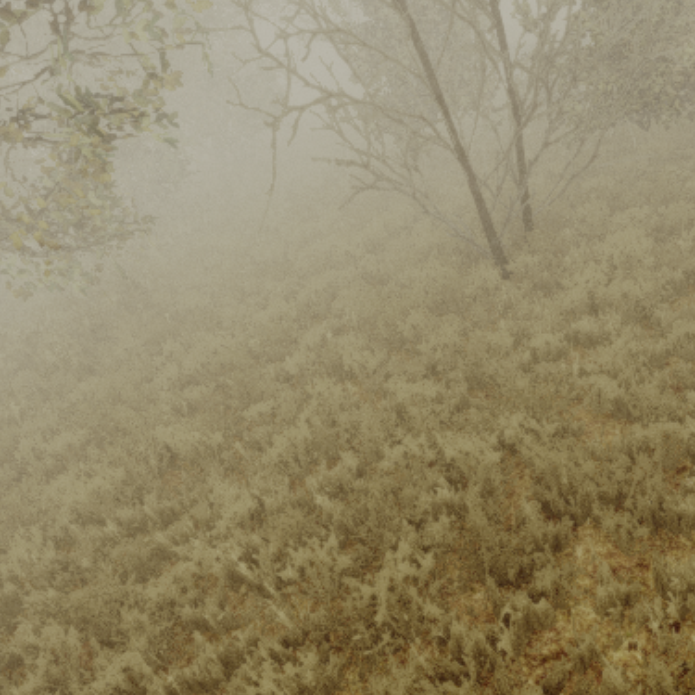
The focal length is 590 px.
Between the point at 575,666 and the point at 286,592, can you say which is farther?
the point at 286,592

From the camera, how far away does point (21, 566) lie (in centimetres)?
611

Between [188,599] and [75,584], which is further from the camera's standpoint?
[75,584]

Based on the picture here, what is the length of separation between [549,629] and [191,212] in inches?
643

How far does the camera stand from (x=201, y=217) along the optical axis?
16.5 meters

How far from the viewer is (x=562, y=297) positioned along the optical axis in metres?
7.18

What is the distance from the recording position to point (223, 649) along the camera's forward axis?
4317mm

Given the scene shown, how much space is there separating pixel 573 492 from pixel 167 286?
401 inches

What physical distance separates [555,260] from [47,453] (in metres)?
7.14

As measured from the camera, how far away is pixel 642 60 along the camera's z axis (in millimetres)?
7052

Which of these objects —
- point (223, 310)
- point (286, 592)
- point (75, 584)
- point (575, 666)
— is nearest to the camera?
point (575, 666)

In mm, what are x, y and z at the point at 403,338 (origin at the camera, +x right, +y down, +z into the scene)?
(733, -123, 7812)

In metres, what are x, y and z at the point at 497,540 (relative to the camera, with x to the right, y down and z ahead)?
(1.05, 1.35, 4.16)

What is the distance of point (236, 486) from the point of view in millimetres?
5837

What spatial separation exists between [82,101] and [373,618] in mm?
4899

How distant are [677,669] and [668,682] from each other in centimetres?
46

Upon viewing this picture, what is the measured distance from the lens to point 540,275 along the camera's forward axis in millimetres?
8060

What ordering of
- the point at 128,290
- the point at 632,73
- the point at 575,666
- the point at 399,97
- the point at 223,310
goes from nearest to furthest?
the point at 575,666 < the point at 632,73 < the point at 223,310 < the point at 128,290 < the point at 399,97

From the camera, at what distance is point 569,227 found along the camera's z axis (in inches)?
370

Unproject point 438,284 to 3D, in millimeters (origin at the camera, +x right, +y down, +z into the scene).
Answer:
(1238, -859, 8085)

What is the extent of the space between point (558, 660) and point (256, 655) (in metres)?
2.05

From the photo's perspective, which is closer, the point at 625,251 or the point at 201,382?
the point at 625,251

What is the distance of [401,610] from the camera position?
4.03 meters
